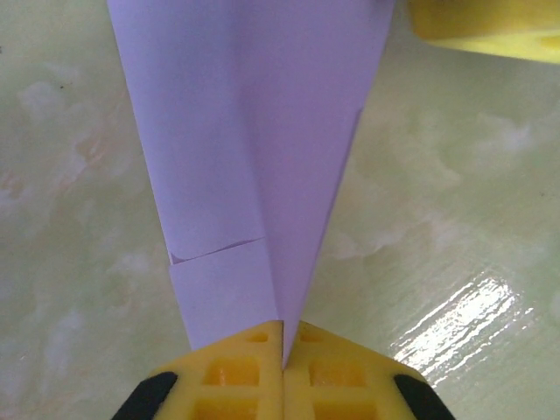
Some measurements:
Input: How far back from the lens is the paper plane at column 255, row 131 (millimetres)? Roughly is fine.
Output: 111
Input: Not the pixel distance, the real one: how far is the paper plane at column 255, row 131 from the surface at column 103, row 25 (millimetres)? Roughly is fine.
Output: 68
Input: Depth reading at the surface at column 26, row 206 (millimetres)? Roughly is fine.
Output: 118
